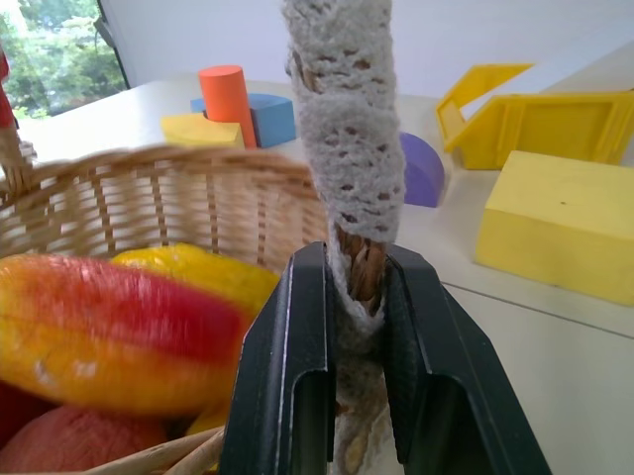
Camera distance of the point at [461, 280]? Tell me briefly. Looking through the camera, the point at [461, 280] is about 25.8 centimetres away.
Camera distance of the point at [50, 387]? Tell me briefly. Looking through the camera, the point at [50, 387] is about 12.3 centimetres away.
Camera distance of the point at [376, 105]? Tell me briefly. Looking through the camera, the point at [376, 105] is about 6.3 centimetres away.
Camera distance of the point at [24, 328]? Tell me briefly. Looking through the camera, the point at [24, 328] is about 12.3 centimetres away.
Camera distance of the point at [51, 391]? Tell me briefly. Looking through the camera, the point at [51, 391] is about 12.3 centimetres away.
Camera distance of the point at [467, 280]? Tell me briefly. Looking through the camera, the point at [467, 280] is about 25.7 centimetres away.
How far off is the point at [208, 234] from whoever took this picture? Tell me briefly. The z-distance from the camera to the point at [208, 234] is 25.2 centimetres.
